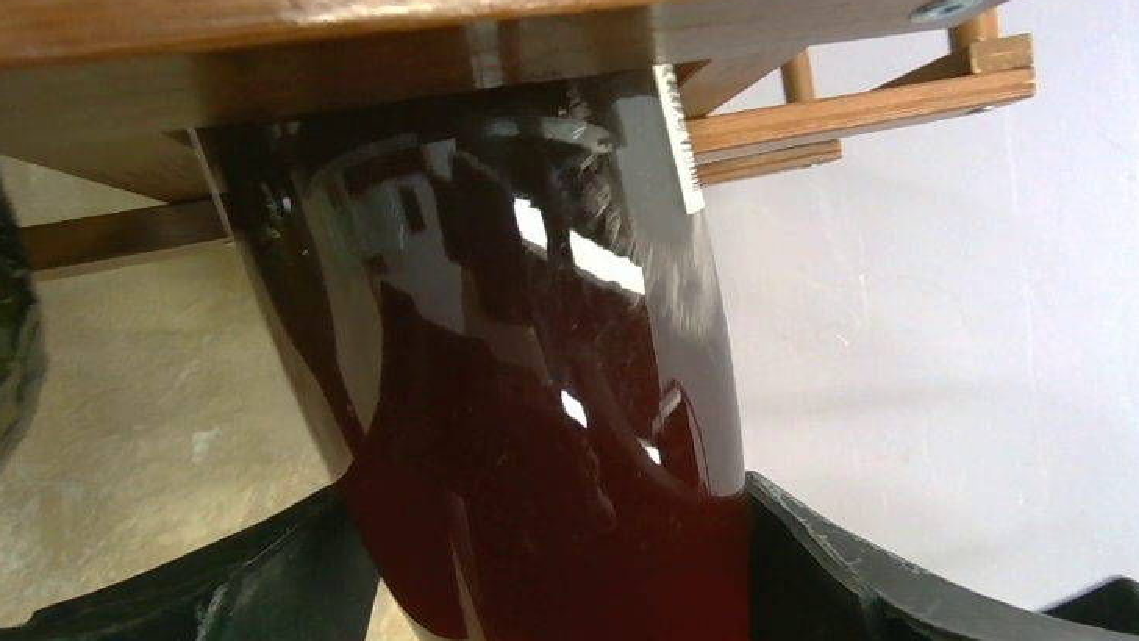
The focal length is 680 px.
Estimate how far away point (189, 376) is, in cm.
21.6
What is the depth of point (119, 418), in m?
0.198
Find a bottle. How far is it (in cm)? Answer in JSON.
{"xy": [471, 235], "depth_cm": 8.3}
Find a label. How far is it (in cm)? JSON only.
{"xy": [664, 74], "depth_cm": 8.9}
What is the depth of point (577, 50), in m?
0.072
